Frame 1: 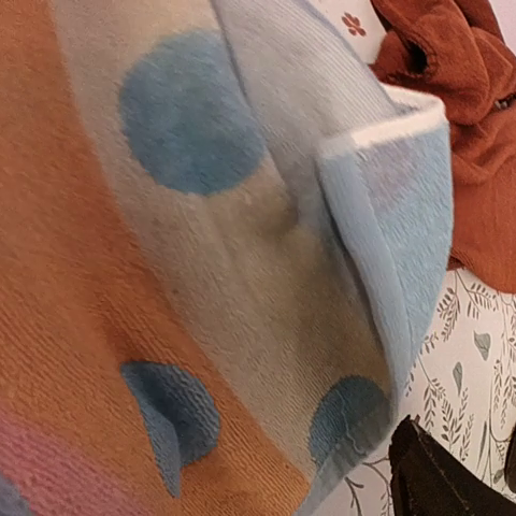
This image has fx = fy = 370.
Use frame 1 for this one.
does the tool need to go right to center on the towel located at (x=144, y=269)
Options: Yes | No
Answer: No
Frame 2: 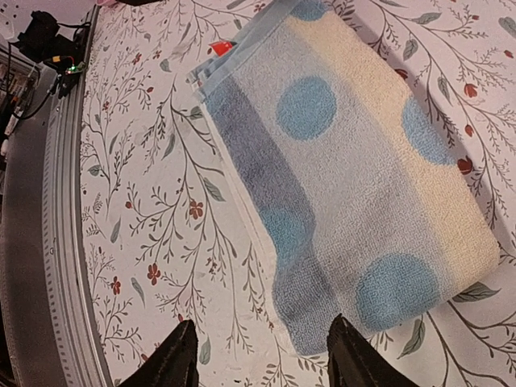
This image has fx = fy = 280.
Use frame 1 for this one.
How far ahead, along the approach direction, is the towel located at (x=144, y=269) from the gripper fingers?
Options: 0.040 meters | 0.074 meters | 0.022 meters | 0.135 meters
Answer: 0.022 meters
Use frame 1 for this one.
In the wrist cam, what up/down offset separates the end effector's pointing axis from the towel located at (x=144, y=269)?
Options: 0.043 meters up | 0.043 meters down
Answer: 0.043 meters up
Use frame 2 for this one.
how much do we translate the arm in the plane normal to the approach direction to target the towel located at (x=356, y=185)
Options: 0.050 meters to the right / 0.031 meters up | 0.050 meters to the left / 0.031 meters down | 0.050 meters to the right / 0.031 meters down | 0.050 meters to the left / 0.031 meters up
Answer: 0.050 meters to the right / 0.031 meters up
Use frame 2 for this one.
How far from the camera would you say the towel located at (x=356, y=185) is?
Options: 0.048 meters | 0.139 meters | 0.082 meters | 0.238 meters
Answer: 0.139 meters
